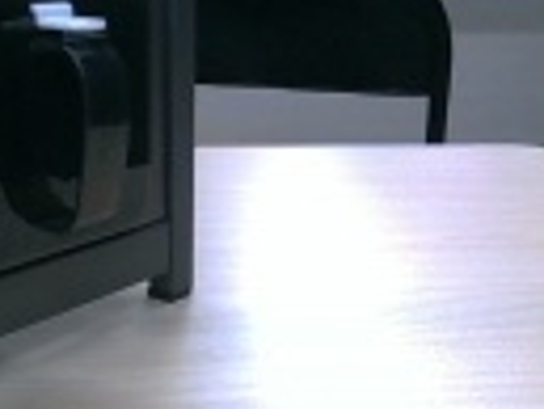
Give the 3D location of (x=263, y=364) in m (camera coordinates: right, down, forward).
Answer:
(-0.004, 0.058, 0.335)

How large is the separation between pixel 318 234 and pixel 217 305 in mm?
116

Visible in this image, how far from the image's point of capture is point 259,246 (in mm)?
470

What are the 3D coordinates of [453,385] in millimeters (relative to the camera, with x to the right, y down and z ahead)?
(62, 63, 324)

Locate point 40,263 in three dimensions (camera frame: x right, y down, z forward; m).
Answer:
(-0.079, 0.020, 0.308)

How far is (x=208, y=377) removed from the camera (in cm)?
32.6

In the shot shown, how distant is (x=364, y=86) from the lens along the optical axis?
99.8cm

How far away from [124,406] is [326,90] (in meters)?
0.744

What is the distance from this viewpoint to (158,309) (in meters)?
0.385

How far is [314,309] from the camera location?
390 millimetres

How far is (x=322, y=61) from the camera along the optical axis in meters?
0.996

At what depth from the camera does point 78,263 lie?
325 mm

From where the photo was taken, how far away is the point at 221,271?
0.429 m

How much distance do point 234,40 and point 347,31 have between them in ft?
0.414

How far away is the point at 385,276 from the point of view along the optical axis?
42.9 cm
